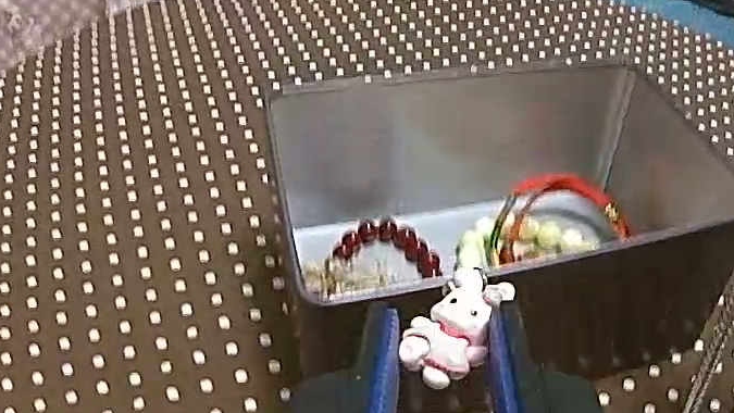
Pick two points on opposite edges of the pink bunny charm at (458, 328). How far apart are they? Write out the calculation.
True size ≈ 2.3 cm
Opposite edges: (419, 370), (502, 283)
Apparent size = √((502 − 419)² + (370 − 283)²) = 120 px
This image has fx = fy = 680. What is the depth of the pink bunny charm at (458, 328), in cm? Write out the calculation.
Depth = focal length × true size ÷ apparent size = 680 × 2.3 ÷ 120 = 13.0 cm
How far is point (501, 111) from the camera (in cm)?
24.8
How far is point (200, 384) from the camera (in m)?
0.197
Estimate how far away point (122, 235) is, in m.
0.245
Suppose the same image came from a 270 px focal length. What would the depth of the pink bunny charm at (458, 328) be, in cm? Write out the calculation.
Depth = focal length × true size ÷ apparent size = 270 × 2.3 ÷ 120 = 5.2 cm
